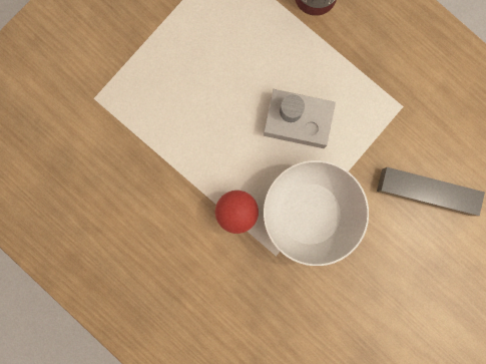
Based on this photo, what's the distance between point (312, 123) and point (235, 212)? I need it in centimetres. 12
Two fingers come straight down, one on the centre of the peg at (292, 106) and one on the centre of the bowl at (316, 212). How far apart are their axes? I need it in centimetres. 10
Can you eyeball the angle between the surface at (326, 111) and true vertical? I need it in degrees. 90
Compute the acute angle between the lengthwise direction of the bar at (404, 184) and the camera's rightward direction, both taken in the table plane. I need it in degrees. 15
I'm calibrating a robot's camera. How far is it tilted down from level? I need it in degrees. 84
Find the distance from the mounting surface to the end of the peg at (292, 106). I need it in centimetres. 2
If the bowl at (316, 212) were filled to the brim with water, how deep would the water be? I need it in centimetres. 4
